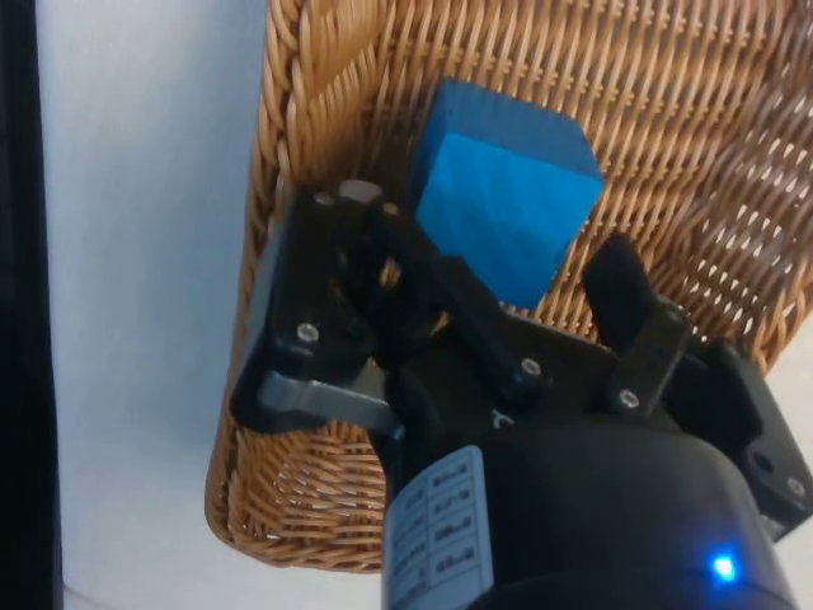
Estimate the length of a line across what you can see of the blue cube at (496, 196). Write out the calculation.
True span ≈ 5.6 cm
Edges: (411, 168), (582, 225)
Span in the image = sqrt((582 - 411)^2 + (225 - 168)^2) = 180 px
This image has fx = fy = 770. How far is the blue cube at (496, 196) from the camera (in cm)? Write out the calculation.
Distance = focal length * true span / span in the image = 770 * 5.6 / 180 = 24.0 cm
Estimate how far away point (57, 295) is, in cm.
33.4
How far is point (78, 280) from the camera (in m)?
0.328
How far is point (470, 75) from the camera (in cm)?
26.1
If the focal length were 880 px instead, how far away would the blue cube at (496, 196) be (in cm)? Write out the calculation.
Distance = focal length * true span / span in the image = 880 * 5.6 / 180 = 27.4 cm
